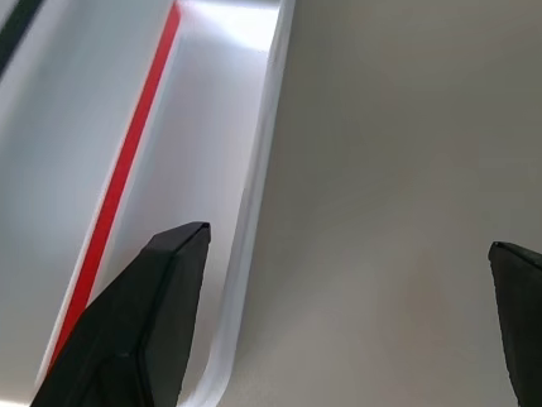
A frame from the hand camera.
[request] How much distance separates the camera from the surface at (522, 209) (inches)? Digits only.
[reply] 5.9
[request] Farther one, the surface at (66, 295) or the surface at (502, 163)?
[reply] surface at (502, 163)
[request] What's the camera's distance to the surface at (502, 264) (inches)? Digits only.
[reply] 4.3
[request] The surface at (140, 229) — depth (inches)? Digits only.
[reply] 5.7
